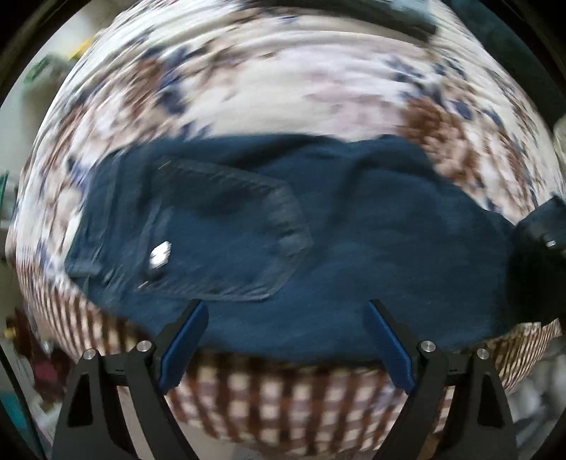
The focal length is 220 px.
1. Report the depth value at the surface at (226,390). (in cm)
The camera is 16.1 centimeters from the surface at (226,390).
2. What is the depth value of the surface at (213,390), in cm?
It's roughly 16.2 centimeters from the lens.
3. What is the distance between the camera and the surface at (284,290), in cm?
Maybe 16.7 centimeters.
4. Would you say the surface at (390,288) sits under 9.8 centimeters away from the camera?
Nope
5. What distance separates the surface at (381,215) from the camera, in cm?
Estimated at 17.0 centimeters.
